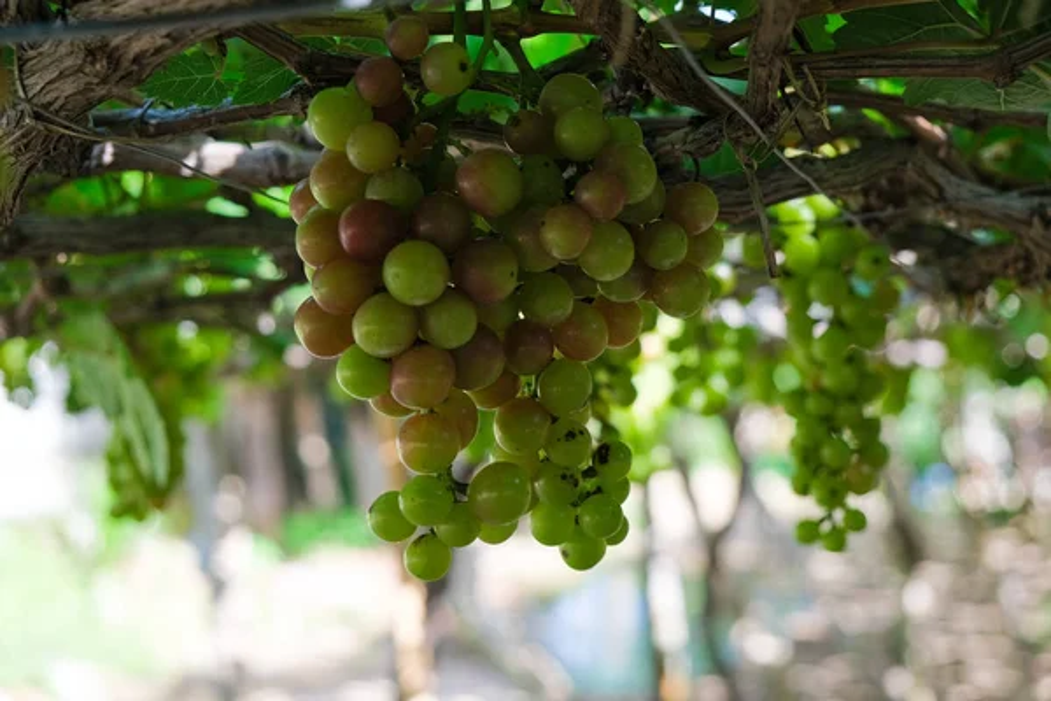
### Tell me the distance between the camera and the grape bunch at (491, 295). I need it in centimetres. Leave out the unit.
53.6

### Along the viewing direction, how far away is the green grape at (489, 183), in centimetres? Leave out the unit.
53.4

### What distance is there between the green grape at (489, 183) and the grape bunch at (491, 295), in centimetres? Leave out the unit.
3.9

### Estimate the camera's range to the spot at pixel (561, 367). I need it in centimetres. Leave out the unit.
57.5

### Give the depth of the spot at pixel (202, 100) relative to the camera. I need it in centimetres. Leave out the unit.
69.7

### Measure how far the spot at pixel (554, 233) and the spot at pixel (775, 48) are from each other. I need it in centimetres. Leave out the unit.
11.8

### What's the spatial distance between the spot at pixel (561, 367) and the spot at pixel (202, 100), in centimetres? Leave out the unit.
23.2

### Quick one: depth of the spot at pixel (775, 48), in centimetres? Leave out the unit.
57.8

